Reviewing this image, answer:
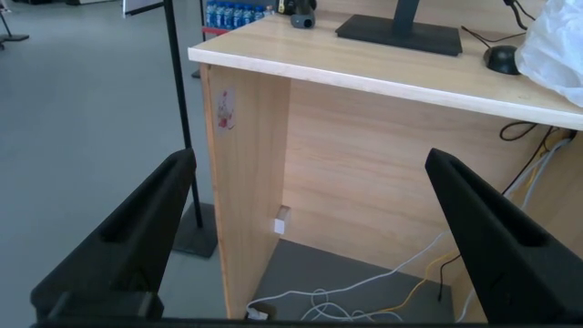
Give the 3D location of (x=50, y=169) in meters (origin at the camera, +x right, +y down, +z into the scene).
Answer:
(-1.293, -0.017, 1.591)

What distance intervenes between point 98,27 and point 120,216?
391.8 cm

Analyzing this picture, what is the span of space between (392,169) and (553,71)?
604 millimetres

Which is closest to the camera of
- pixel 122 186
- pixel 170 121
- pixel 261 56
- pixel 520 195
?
pixel 261 56

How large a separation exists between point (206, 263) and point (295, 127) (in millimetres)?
682

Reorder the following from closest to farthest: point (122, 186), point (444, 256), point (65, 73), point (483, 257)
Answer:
point (483, 257)
point (444, 256)
point (122, 186)
point (65, 73)

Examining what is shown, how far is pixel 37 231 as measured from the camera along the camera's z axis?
131.2cm

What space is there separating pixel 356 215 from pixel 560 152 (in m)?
0.614

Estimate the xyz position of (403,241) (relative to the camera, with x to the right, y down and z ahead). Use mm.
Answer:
(437, 267, 1119)

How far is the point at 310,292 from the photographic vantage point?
112.7 centimetres

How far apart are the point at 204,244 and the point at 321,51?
3.415 feet

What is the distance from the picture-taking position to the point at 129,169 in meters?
1.616

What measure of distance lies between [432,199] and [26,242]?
1.651m

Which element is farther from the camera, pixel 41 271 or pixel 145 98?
pixel 145 98

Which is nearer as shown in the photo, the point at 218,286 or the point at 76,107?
the point at 218,286

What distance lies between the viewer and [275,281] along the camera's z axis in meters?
1.163

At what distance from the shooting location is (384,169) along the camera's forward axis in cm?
96.6

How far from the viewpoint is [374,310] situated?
108.5 centimetres

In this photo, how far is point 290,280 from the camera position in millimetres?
1164

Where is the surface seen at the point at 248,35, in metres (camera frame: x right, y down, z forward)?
(-0.069, -0.232, 0.502)

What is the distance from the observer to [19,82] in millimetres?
2260

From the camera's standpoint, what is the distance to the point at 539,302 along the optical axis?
6.9cm

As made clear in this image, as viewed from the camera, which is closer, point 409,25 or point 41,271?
point 409,25
